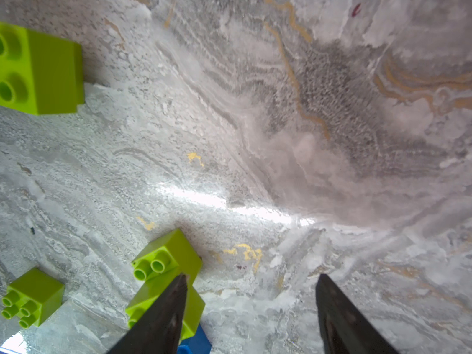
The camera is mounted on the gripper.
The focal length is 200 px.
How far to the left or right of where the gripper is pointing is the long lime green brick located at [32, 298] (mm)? I'd say 178 mm left.
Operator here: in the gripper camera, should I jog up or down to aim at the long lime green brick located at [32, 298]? Camera frame says down.
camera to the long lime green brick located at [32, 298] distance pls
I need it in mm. Close to 163 mm.
